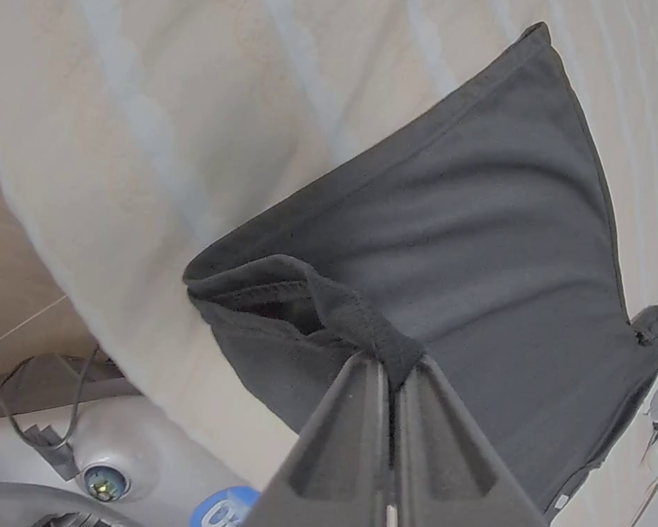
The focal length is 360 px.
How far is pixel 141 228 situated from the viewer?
0.150 metres

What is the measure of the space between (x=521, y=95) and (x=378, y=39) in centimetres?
11.4

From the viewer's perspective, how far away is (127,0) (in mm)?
116

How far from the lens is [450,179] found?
199mm

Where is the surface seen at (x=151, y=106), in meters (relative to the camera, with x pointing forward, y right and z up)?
(0.135, -0.076, 0.060)

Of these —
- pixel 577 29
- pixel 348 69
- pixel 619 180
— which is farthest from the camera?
pixel 619 180

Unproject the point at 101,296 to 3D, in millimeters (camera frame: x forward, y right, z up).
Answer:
(154, -101, -18)

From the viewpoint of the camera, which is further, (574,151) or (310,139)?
(574,151)

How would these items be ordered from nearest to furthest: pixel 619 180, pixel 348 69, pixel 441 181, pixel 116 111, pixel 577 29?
pixel 116 111
pixel 348 69
pixel 441 181
pixel 577 29
pixel 619 180

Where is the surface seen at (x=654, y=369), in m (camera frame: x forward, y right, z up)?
(0.447, 0.498, -0.202)

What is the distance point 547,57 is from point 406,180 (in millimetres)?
157

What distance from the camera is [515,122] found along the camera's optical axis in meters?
0.207

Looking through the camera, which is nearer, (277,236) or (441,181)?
(277,236)

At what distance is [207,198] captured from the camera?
0.514ft

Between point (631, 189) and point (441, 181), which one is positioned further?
point (631, 189)

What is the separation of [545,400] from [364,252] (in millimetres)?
271

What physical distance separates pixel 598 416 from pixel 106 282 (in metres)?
0.557

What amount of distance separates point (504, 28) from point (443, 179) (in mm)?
121

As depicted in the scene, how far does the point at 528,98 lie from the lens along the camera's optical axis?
0.681 feet

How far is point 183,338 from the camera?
17.3 centimetres

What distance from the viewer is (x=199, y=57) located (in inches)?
5.34

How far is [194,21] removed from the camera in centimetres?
12.9

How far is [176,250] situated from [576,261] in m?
0.310
